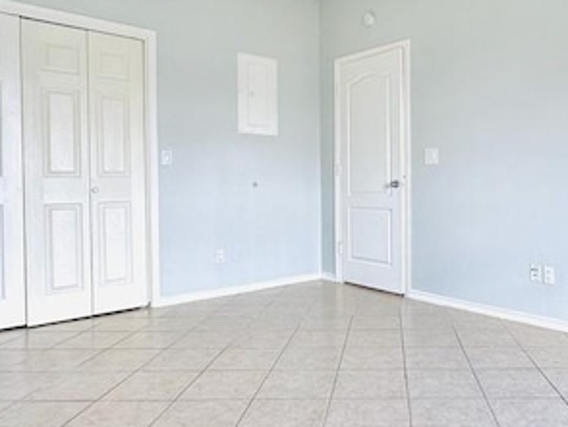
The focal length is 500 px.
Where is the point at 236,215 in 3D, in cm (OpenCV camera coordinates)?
(-37, 1, 466)

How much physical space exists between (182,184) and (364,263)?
1.72 meters

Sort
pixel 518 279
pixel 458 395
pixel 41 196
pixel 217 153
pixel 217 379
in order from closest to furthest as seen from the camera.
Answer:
pixel 458 395, pixel 217 379, pixel 518 279, pixel 41 196, pixel 217 153

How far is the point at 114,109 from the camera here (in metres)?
4.10

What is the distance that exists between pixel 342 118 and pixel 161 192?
1.74m

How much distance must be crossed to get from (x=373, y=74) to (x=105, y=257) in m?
2.62

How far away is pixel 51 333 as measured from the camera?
3715mm

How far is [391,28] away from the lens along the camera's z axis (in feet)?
13.7

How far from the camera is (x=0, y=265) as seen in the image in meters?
3.76

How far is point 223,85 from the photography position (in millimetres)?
4527

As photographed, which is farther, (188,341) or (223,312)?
(223,312)

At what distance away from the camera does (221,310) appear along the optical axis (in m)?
4.09

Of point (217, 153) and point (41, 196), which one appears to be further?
point (217, 153)

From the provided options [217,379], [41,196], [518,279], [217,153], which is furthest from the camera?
[217,153]

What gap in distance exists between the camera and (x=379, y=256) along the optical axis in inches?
175

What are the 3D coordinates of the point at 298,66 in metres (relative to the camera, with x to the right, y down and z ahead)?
(0.18, -1.44, 4.91)

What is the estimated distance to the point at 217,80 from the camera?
177 inches

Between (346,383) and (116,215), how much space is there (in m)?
2.42

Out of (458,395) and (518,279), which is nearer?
(458,395)

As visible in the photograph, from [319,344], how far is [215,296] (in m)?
1.66

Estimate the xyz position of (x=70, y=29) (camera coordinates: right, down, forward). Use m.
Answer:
(-1.44, -1.30, 3.88)

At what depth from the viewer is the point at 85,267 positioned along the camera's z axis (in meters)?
4.05

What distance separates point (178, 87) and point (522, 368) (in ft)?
10.9
